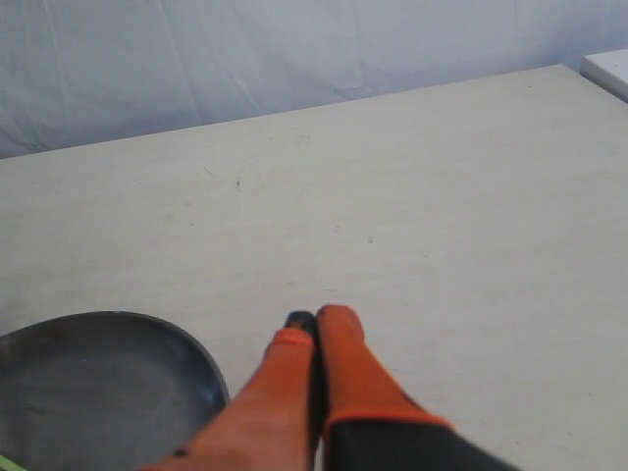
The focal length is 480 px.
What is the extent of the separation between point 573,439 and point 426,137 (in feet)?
1.181

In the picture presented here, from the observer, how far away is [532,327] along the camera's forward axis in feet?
1.082

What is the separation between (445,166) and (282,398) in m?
0.457

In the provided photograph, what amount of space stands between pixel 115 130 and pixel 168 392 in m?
0.501

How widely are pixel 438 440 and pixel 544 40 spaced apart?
72.9 cm

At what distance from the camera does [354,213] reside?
0.462 metres

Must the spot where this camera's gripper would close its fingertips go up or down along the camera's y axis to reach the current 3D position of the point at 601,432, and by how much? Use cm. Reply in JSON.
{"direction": "down", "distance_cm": 8.6}

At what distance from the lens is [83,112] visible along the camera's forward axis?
27.66 inches

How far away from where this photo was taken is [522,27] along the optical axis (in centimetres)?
65.9

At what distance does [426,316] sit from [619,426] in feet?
0.416

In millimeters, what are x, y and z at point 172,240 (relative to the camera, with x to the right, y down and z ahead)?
(-135, 24, 468)

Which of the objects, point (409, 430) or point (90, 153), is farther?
point (90, 153)

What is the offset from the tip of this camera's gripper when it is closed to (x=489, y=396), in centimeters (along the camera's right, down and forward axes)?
(10.5, 7.6, 17.4)

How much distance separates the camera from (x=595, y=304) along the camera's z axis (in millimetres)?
338

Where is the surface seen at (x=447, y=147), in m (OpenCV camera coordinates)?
(0.149, -0.075, 0.533)

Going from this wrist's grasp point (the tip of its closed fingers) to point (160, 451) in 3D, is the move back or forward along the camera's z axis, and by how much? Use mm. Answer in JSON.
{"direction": "forward", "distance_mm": 175}

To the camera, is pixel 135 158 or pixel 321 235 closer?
pixel 321 235

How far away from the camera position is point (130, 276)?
0.433 metres

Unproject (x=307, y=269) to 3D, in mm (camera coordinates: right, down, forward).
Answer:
(-4, 45, 407)

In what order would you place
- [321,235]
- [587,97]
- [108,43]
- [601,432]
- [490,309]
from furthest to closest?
[108,43], [587,97], [321,235], [490,309], [601,432]

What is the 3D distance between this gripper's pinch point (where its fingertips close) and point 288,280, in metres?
0.281

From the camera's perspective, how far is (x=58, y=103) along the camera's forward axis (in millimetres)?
694

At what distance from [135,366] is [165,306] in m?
0.058

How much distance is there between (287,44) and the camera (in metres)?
0.652

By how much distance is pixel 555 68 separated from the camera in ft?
2.168

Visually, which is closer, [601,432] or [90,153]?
[601,432]

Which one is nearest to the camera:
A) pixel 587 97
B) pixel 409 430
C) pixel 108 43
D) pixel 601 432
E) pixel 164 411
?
pixel 409 430
